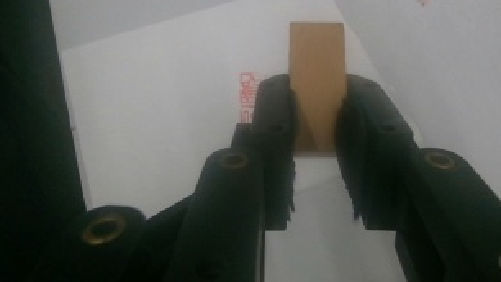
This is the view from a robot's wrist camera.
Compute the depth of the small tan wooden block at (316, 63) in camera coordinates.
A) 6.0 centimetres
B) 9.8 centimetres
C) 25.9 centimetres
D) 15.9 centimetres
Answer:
B
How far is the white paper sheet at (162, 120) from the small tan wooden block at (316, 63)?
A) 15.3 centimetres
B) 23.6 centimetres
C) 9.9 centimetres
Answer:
C
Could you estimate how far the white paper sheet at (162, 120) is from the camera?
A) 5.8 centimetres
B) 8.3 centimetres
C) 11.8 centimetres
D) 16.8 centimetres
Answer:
D
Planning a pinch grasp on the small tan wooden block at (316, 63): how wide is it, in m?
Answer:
0.015 metres.
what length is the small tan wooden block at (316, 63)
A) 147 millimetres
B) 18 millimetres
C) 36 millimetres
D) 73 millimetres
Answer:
C
